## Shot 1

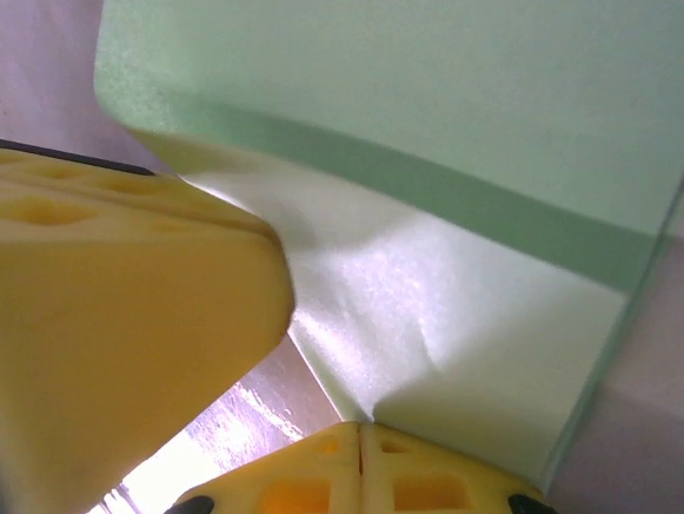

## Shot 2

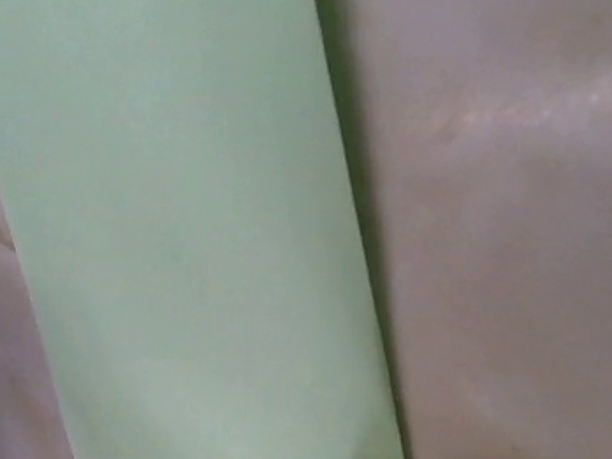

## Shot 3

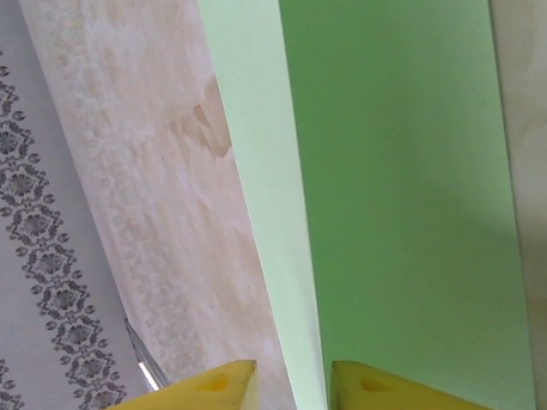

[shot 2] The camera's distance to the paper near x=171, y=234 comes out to 9.8 centimetres.
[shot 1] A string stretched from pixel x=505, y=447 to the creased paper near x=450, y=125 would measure 4.9 centimetres.
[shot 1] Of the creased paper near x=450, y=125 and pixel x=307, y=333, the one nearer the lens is the creased paper near x=450, y=125.
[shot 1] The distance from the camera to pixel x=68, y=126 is 14.5 centimetres.
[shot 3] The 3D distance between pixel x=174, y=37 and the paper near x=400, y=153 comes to 11.9 centimetres.
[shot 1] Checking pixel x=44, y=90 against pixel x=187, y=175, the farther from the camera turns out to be pixel x=44, y=90.
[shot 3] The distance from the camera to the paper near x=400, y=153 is 8.6 centimetres.
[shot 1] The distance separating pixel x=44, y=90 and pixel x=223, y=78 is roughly 9.5 centimetres.
